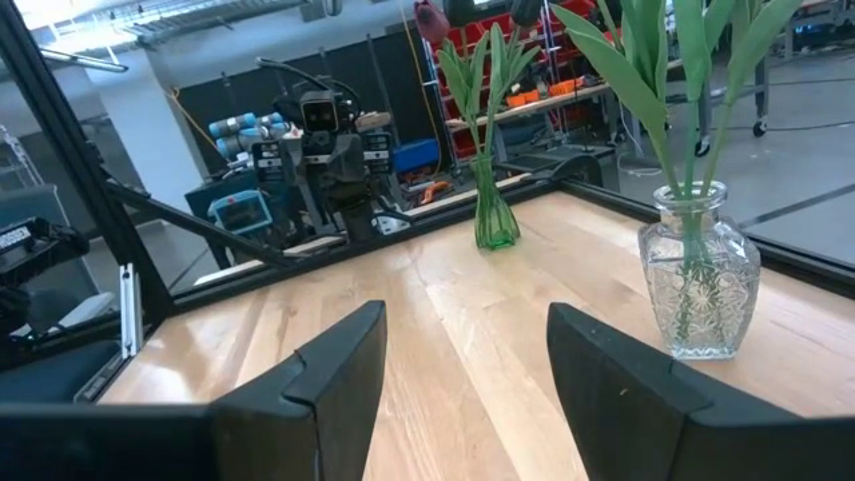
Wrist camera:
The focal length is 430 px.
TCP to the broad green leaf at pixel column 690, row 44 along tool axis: 20.8 cm
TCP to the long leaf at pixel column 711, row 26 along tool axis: 20.5 cm
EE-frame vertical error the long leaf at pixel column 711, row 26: up 8.9 cm
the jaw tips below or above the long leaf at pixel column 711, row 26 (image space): below
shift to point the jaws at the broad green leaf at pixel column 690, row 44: right 15.7 cm; up 7.8 cm
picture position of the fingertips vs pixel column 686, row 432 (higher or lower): higher
